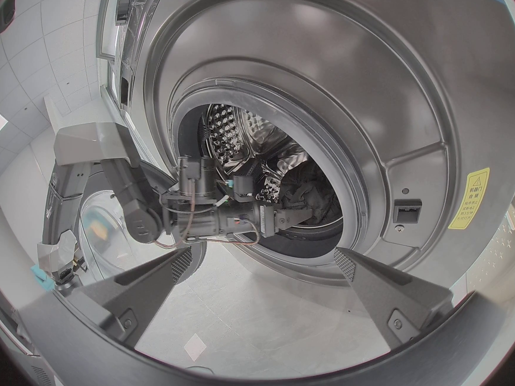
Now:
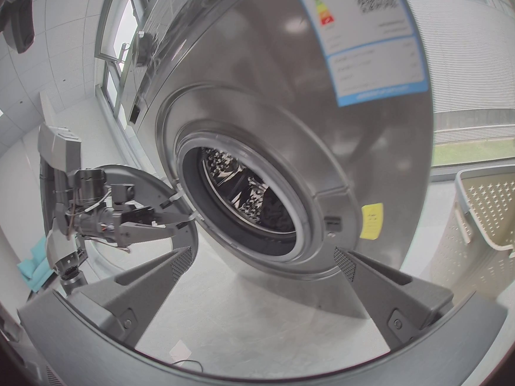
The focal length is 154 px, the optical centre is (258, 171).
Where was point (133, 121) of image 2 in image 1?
[125, 101]
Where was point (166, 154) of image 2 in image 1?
[160, 133]
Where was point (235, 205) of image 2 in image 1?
[247, 195]
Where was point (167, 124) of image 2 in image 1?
[155, 90]
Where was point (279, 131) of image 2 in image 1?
[329, 39]
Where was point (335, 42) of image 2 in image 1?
out of view
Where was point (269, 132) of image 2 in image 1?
[309, 45]
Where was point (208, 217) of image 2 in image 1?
hidden
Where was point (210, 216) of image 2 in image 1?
hidden
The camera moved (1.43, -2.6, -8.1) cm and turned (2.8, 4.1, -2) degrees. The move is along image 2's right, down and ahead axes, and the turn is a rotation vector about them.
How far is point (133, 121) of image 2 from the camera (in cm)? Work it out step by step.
In image 1: (125, 101)
Lens distortion: too large to triangulate
Depth by eye ≈ 32.8 cm
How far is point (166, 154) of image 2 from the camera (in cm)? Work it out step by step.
In image 1: (160, 133)
Lens distortion: too large to triangulate
Depth by eye ≈ 32.8 cm
